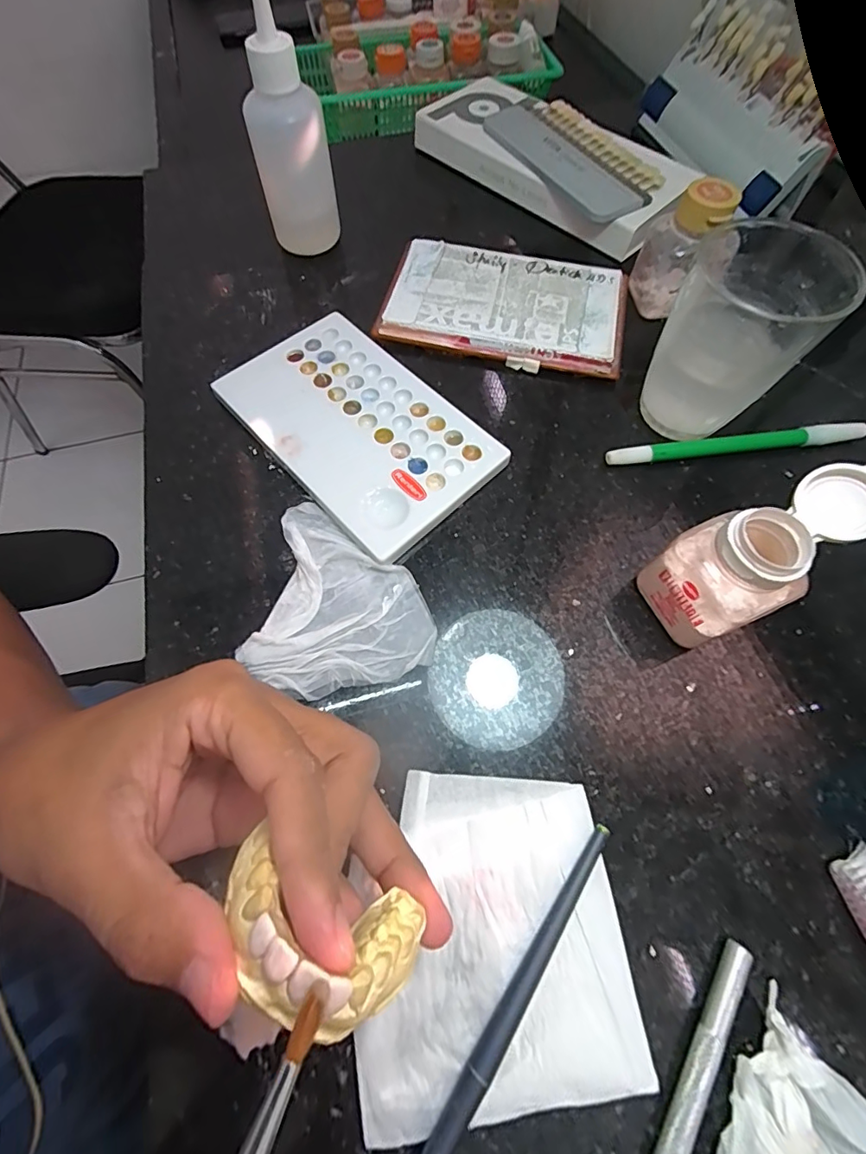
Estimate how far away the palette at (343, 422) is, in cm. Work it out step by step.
Endpoints: (278, 343), (449, 515)
Physical span ≈ 13.7 cm
Span in pixels = sqrt((449 - 278)^2 + (515 - 343)^2) = 243 px
Focal length ≈ 490 px
Depth = focal length * physical span / span in pixels = 490 * 13.7 / 243 = 27.6 cm
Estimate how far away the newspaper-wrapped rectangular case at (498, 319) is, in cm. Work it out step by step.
Endpoints: (388, 291), (623, 329)
Physical span ≈ 15.4 cm
Span in pixels = sqrt((623 - 388)^2 + (329 - 291)^2) = 238 px
Depth = focal length * physical span / span in pixels = 490 * 15.4 / 238 = 31.7 cm
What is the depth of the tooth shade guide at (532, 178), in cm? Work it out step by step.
Endpoints: (442, 97), (657, 217)
Physical span ≈ 19.0 cm
Span in pixels = sqrt((657 - 442)^2 + (217 - 97)^2) = 246 px
Depth = focal length * physical span / span in pixels = 490 * 19.0 / 246 = 37.8 cm
